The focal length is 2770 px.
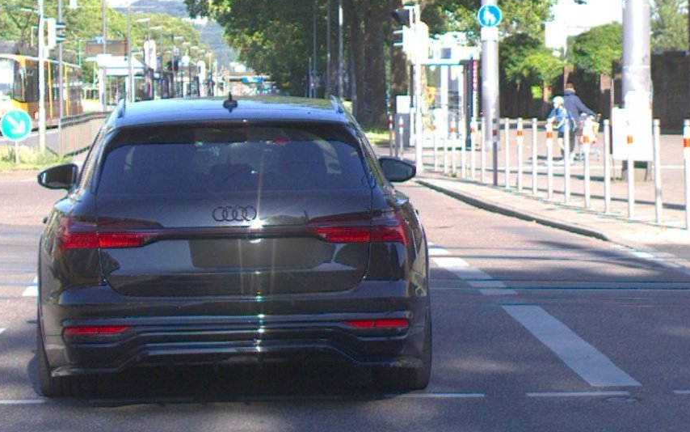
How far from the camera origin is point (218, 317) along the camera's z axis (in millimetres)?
12046

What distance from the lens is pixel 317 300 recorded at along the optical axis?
12.1m

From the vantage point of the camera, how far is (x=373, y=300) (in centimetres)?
1207

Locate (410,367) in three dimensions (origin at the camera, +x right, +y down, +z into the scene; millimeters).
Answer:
(287, 660, 12160)

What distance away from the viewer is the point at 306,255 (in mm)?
12123

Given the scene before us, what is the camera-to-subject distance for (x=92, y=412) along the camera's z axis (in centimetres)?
1245

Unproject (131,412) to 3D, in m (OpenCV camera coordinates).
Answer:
(-0.96, 0.88, 12.50)

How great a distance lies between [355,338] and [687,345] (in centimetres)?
384

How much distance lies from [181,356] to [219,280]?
1.23ft

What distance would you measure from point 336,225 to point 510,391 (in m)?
1.74

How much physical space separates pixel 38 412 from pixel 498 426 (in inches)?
88.2

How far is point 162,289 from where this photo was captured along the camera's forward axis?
12.1 metres

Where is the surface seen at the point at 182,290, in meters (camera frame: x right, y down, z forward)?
(-0.71, 0.32, 12.10)

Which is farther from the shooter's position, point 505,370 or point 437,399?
point 505,370

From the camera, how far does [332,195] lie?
12068mm

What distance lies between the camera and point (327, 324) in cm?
1216

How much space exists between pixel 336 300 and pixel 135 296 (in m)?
0.88

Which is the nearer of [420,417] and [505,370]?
[420,417]

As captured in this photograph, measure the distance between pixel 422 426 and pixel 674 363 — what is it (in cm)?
284

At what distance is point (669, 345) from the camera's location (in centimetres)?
1554
